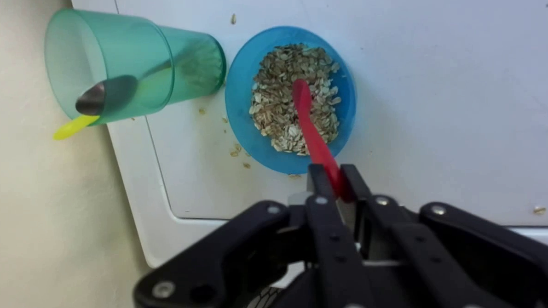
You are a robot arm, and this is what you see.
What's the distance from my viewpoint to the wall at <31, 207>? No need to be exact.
18 inches
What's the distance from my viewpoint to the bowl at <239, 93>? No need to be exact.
12 inches
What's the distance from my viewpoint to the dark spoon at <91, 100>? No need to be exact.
9 inches
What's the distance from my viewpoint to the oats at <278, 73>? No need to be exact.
12 inches
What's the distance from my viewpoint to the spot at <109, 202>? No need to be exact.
22 inches
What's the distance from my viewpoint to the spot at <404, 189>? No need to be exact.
12 inches
